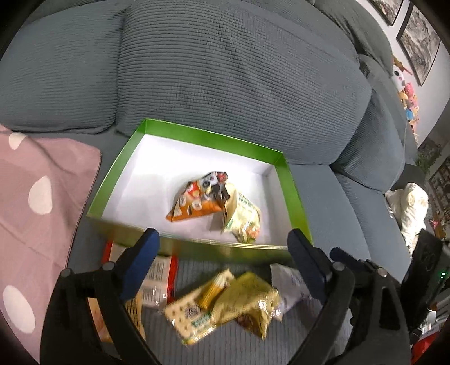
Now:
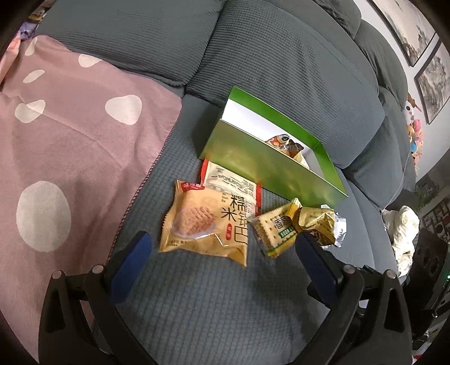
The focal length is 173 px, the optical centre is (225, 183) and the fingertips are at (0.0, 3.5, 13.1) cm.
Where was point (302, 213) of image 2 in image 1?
[218, 305]
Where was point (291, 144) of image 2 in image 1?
[215, 191]
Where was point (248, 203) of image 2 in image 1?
[155, 292]
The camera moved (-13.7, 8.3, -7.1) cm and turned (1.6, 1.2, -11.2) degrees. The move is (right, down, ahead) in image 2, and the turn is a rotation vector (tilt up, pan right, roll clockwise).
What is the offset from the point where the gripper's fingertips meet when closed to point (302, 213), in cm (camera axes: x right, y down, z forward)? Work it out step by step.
In image 1: (218, 305)
Lens distortion: too large to triangulate
Depth by eye ≈ 21.1 cm
Right of the camera ≈ 10.3 cm
Down from the camera ≈ 4.0 cm
Offset = (right, down, depth) − fingertips = (10.3, 4.0, 21.1) − (0.0, 3.5, 13.1) = (10.3, 0.5, 8.0) cm
Would closing now pinch that exact spot? no
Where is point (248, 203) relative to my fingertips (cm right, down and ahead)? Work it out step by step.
In image 1: (155, 292)
Lens distortion: too large to triangulate
Depth by eye ≈ 22.3 cm
Right of the camera = (x − centre x) × depth ÷ focal length = (248 − 225) × 22.3 ÷ 173 = 3.0 cm
Down from the camera = (y − centre y) × depth ÷ focal length = (203 − 183) × 22.3 ÷ 173 = 2.6 cm
Offset = (right, down, depth) − fingertips = (3.0, 2.6, 22.3) − (0.0, 3.5, 13.1) = (3.0, -0.9, 9.2) cm
Would closing now pinch that exact spot? no
